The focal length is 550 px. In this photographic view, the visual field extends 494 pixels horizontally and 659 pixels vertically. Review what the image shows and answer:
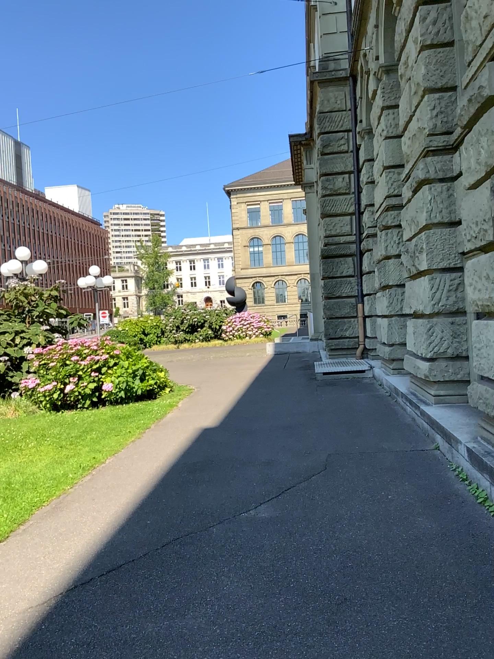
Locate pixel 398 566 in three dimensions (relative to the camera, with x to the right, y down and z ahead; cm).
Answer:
(86, 137, 309)

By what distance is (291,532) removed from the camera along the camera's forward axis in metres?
3.66

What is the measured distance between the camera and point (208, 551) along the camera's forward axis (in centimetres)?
347

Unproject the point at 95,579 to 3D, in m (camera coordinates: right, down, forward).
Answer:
(-0.88, 1.49, 3.20)

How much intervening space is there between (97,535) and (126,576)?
0.73 m

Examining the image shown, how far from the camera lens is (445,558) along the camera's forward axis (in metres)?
3.14

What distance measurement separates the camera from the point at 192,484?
4.80 meters

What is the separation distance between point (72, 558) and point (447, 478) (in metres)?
2.92

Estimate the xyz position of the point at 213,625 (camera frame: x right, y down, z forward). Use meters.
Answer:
(-0.16, 1.46, 2.64)

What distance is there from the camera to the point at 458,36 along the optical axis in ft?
15.6

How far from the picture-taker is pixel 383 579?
2.96 metres

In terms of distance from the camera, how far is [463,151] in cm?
452

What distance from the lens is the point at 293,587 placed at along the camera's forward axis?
9.67 feet

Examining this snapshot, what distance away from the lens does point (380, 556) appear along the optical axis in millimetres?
3227
